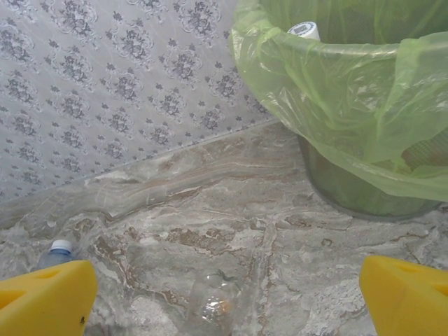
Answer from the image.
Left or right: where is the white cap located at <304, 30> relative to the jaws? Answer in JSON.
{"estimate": "right"}
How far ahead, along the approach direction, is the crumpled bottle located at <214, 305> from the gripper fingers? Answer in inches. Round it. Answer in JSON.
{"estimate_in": 8}
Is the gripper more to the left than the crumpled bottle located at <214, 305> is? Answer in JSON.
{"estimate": false}
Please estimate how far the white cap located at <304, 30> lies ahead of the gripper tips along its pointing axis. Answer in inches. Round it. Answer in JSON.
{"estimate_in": 9}
